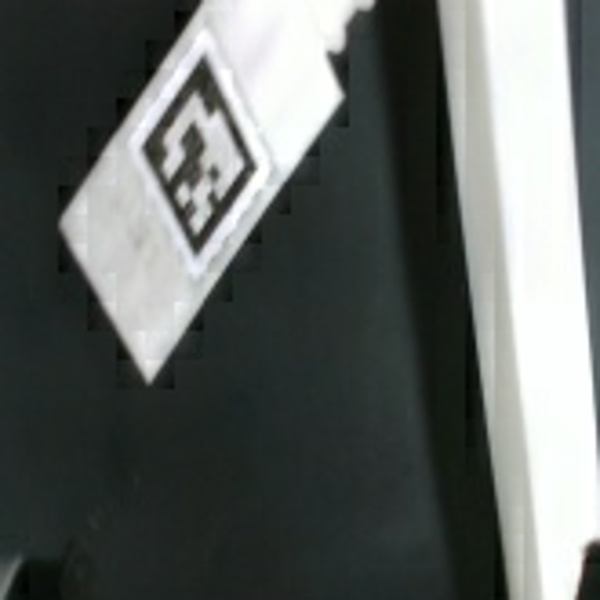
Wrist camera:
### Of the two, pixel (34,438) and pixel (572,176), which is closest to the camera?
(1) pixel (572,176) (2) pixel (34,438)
(1)

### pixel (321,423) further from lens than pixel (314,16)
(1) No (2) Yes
(2)

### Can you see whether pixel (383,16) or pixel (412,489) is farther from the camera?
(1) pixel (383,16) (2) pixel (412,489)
(2)

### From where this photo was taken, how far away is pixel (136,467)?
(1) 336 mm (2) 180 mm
(2)

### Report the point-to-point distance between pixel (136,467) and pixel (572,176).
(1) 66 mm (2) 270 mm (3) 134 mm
(3)

